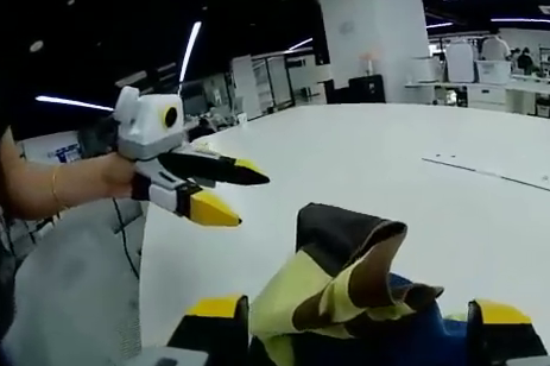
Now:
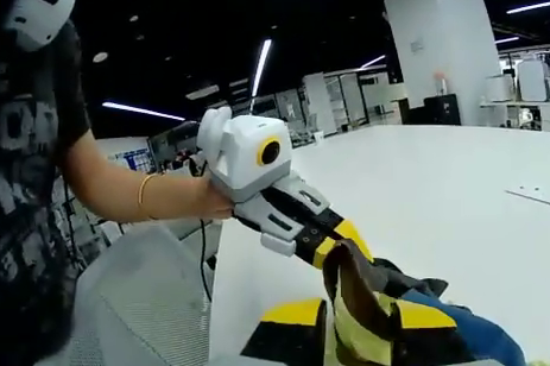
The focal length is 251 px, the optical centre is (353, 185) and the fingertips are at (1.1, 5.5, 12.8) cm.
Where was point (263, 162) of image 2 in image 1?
[166, 125]
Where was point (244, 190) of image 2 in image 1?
[146, 148]
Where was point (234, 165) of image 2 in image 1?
[144, 130]
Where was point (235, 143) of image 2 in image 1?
[144, 109]
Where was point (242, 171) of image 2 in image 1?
[151, 136]
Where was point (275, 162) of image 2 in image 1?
[174, 126]
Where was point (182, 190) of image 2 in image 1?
[95, 169]
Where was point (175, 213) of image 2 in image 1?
[89, 195]
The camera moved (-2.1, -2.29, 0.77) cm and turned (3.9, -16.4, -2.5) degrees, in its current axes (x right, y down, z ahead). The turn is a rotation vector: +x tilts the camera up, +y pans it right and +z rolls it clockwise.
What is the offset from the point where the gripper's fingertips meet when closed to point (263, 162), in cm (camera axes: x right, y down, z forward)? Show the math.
Same point in image 1: (166, 125)
Lens distortion: too large to triangulate
Depth ≈ 20.4 cm
Right of the camera ≈ -7.7 cm
Down from the camera ≈ -2.0 cm
Offset = (right, down, depth) - fingertips = (-7.7, -2.0, 20.4) - (1.1, 5.5, 12.8) = (-8.8, -7.5, 7.6) cm
Is that point where the fingertips would close? no
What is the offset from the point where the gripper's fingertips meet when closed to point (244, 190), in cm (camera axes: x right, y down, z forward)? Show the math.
Same point in image 1: (146, 148)
Lens distortion: too large to triangulate
Depth ≈ 20.2 cm
Right of the camera ≈ -9.4 cm
Down from the camera ≈ 0.5 cm
Offset = (right, down, depth) - fingertips = (-9.4, 0.5, 20.2) - (1.1, 5.5, 12.8) = (-10.5, -5.0, 7.4) cm
Is that point where the fingertips would close? no
